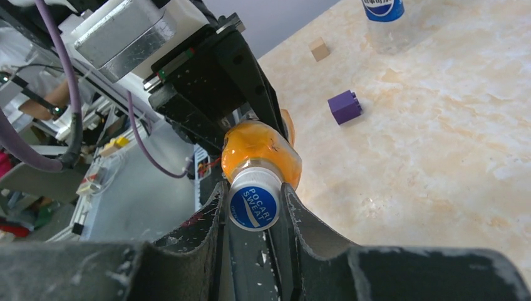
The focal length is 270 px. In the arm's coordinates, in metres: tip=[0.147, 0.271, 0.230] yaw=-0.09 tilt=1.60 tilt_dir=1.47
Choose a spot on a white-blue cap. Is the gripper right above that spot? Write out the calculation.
White-blue cap: at (253, 197)
Spot straight below the gripper: (363, 289)
Error right in the picture ≈ 0.001 m
Error up in the picture ≈ -0.008 m, after correcting for the viewing angle (in raw pixels, the point is above the landing spot)
Picture right, in the arm's axes = (cos(yaw), sin(yaw)) = (cos(-0.09), sin(-0.09)) = (0.996, -0.090)
Picture up, in the arm's axes = (-sin(yaw), cos(yaw)) = (0.090, 0.996)
Move = error right * picture right + error up * picture up = 0.001 * (0.996, -0.090) + (-0.008) * (0.090, 0.996) = (0.000, -0.008) m
Target = tip + move = (0.147, 0.271) + (0.000, -0.008) = (0.147, 0.263) m
Length of the move = sqrt(0.000^2 + (-0.008)^2) = 0.008 m
Lined up (within 0.02 m)? 0.008 < 0.02, so yes
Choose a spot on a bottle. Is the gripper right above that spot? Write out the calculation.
Bottle: at (387, 24)
Spot straight below the gripper: (363, 289)
Error right in the picture ≈ 0.142 m
Error up in the picture ≈ 0.342 m
Picture right, in the arm's axes = (cos(yaw), sin(yaw)) = (cos(-0.09), sin(-0.09)) = (0.996, -0.090)
Picture up, in the arm's axes = (-sin(yaw), cos(yaw)) = (0.090, 0.996)
Move = error right * picture right + error up * picture up = 0.142 * (0.996, -0.090) + 0.342 * (0.090, 0.996) = (0.172, 0.328) m
Target = tip + move = (0.147, 0.271) + (0.172, 0.328) = (0.319, 0.599) m
Length of the move = sqrt(0.172^2 + 0.328^2) = 0.370 m
Lined up (within 0.02 m)? 0.370 >= 0.02, so no
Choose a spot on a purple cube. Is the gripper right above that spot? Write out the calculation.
Purple cube: at (345, 108)
Spot straight below the gripper: (363, 289)
Error right in the picture ≈ 0.042 m, after correcting for the viewing angle (in raw pixels, the point is left of the landing spot)
Error up in the picture ≈ 0.241 m
Picture right, in the arm's axes = (cos(yaw), sin(yaw)) = (cos(-0.09), sin(-0.09)) = (0.996, -0.090)
Picture up, in the arm's axes = (-sin(yaw), cos(yaw)) = (0.090, 0.996)
Move = error right * picture right + error up * picture up = 0.042 * (0.996, -0.090) + 0.241 * (0.090, 0.996) = (0.064, 0.236) m
Target = tip + move = (0.147, 0.271) + (0.064, 0.236) = (0.211, 0.507) m
Length of the move = sqrt(0.064^2 + 0.236^2) = 0.245 m
Lined up (within 0.02 m)? 0.245 >= 0.02, so no
